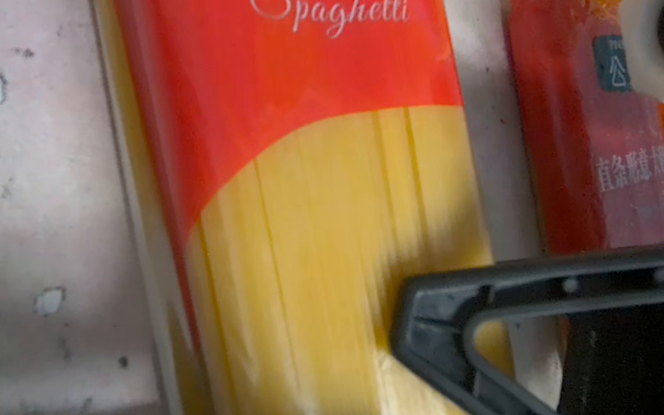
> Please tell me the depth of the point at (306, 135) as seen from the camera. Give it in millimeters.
About 90 mm.
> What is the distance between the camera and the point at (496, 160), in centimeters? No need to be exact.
About 18 cm.
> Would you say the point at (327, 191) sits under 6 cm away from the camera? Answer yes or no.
No.
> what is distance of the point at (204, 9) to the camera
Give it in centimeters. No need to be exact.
About 8 cm.
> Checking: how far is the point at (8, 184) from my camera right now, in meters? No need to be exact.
About 0.09 m.
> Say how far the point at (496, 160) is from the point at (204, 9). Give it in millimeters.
About 131 mm.
